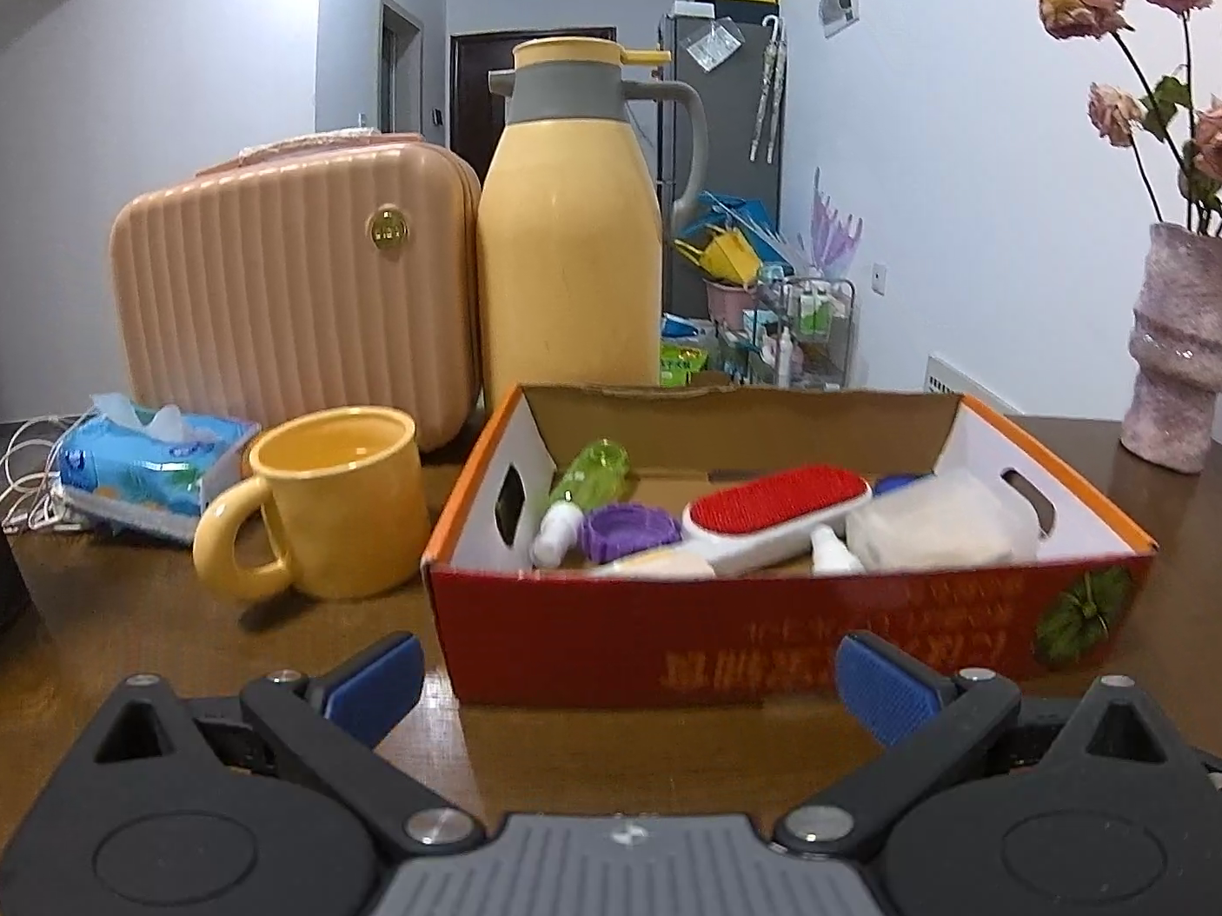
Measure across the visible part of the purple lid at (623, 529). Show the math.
Physical span ≈ 5.5 cm
Edges: (577, 543), (672, 515)
Span in the image = sqrt((672 - 577)^2 + (543 - 515)^2) = 99 px
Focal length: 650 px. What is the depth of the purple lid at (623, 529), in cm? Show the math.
Distance from the camera = focal length * physical span / span in the image = 650 * 5.5 / 99 = 36.1 cm
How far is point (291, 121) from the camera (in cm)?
208.2
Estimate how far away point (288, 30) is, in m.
1.909
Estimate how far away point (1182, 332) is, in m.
0.437
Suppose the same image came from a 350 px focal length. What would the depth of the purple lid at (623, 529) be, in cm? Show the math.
Distance from the camera = focal length * physical span / span in the image = 350 * 5.5 / 99 = 19.4 cm
